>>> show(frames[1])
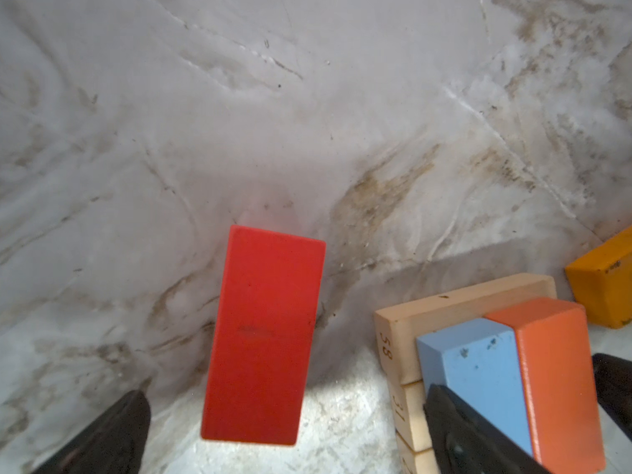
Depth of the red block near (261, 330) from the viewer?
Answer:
about 89 millimeters
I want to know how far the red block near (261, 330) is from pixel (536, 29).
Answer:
about 172 millimeters
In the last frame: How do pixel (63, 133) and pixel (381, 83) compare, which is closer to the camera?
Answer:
pixel (63, 133)
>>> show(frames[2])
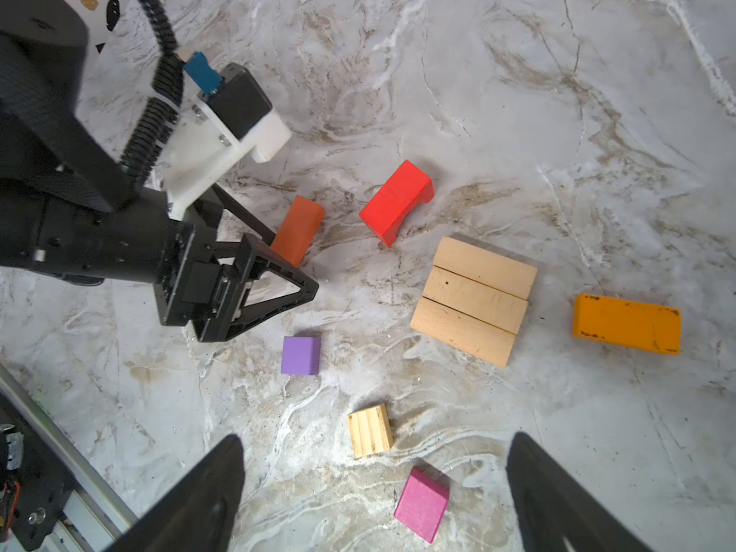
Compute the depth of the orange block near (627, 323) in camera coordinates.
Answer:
about 202 millimeters
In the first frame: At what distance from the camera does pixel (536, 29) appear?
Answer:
about 142 millimeters
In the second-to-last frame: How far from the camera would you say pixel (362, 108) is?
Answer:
about 122 millimeters
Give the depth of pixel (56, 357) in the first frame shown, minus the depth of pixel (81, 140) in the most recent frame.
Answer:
-44 millimeters
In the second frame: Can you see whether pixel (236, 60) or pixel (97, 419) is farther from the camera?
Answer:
pixel (236, 60)
